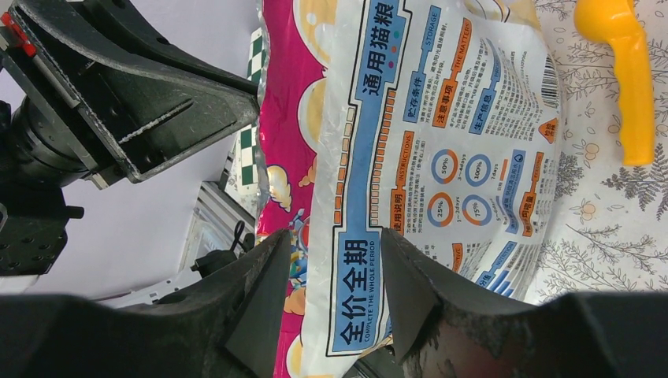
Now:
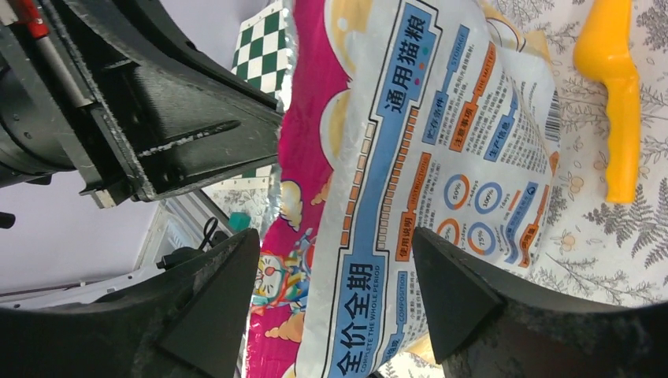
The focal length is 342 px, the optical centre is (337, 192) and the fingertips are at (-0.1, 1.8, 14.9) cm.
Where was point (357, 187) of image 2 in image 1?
[343, 168]
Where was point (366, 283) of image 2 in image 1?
[362, 257]
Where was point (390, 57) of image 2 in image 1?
[363, 43]
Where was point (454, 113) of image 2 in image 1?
[434, 91]
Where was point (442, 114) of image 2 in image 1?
[421, 93]
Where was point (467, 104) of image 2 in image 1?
[446, 81]
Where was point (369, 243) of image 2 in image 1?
[362, 220]
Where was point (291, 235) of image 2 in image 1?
[283, 215]
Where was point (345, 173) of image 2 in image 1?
[330, 156]
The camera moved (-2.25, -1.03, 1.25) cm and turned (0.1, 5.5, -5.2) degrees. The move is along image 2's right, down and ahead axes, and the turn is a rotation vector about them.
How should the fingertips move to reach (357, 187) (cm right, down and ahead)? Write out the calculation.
In image 1: (343, 168)
Lens distortion: small
Corrected for the turn = (343, 168) rotated by (-0.1, -5.5, 5.2) degrees = (312, 168)
Shift in x = 312 - 357 = -45 px
Pixels from centre = 312 - 337 = -25 px
Depth = (focal length * move right - pixels from centre * move ahead) / shift = (342 * (-2.25) - (-25) * 1.25) / (-45) = (-769.5 - (-31.25)) / (-45) = -738.25 / (-45) = 16.4 cm
Right of the camera = (x - centre x) * depth / focal length = (357 - 337) * 16.4 / 342 = 1.0 cm
Down from the camera = (y - centre y) * depth / focal length = (187 - 192) * 16.4 / 342 = -0.2 cm
Offset = (right, down, depth) - fingertips = (1.0, -0.2, 16.4) - (-0.1, 1.8, 14.9) = (1.1, -2.0, 1.5) cm
Between the fingers? no
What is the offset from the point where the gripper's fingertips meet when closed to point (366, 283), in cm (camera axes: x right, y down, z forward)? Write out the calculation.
In image 1: (362, 257)
Lens distortion: small
Corrected for the turn = (362, 257) rotated by (-0.1, -5.5, 5.2) degrees = (323, 258)
Shift in x = 323 - 366 = -43 px
Pixels from centre = 323 - 337 = -14 px
Depth = (focal length * move right - pixels from centre * move ahead) / shift = (342 * (-2.25) - (-14) * 1.25) / (-43) = (-769.5 - (-17.5)) / (-43) = -752 / (-43) = 17.5 cm
Right of the camera = (x - centre x) * depth / focal length = (366 - 337) * 17.5 / 342 = 1.5 cm
Down from the camera = (y - centre y) * depth / focal length = (283 - 192) * 17.5 / 342 = 4.7 cm
Offset = (right, down, depth) - fingertips = (1.5, 4.7, 17.5) - (-0.1, 1.8, 14.9) = (1.6, 2.9, 2.6) cm
Between the fingers? no
